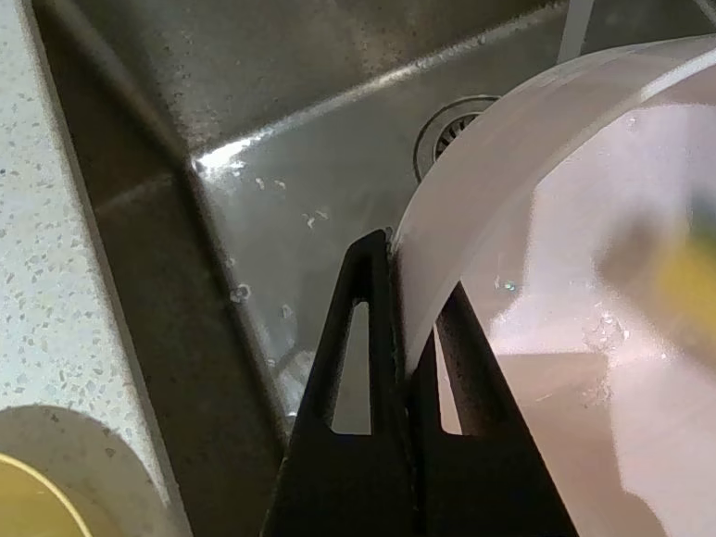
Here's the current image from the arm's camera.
<question>Determine whether the point at (686,396) is located at a distance greater than 10 cm from the camera. Reply YES or NO.</question>
<answer>YES</answer>
<question>What's farther from the viewpoint: the point at (108,375) or the point at (113,180)?</question>
<answer>the point at (113,180)</answer>
<question>How far does the point at (233,43) lie from the point of view of this shot?</question>
<answer>~44.1 cm</answer>
<question>What's the as-the-crow-flies distance from the point at (282,272) to the point at (239,195)?</question>
<answer>~8.1 cm</answer>
